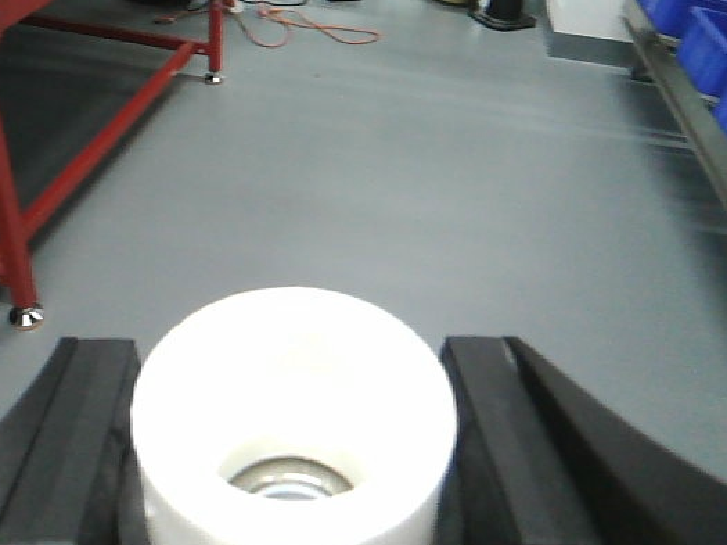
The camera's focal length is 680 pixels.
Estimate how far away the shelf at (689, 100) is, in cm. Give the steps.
True size ≈ 10.2 cm
Edge pixels: (671, 111), (701, 94)
Apparent size = √((701 − 671)² + (111 − 94)²) = 34 px
Distance = focal length × true size ÷ apparent size = 680 × 10.2 ÷ 34 = 204.0 cm
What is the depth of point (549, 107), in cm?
262.1
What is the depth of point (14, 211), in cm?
144.8
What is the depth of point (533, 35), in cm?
318.9
